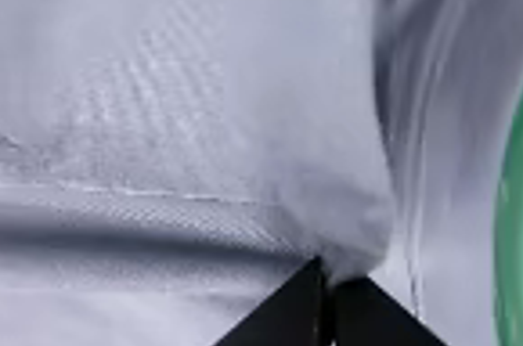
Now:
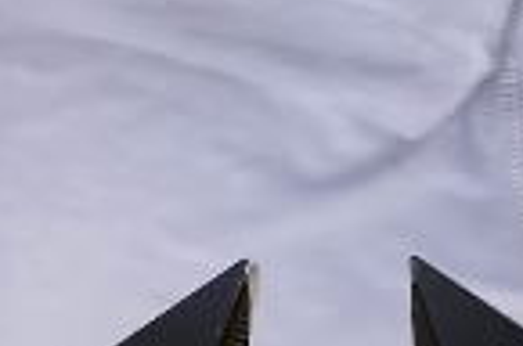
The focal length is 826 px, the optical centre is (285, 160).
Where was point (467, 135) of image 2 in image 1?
hidden
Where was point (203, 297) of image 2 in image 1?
on the gripper
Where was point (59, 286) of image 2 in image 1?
out of view
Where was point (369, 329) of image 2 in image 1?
out of view
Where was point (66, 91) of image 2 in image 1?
out of view
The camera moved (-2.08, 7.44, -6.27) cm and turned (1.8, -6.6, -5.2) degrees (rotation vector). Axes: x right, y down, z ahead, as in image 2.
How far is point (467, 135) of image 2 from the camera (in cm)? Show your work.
Match in image 1: hidden, so can't triangulate
Estimated depth ~ 30.2 cm
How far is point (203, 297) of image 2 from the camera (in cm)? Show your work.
Match in image 1: it moves with the camera, so can't triangulate
Estimated depth ~ 14.6 cm
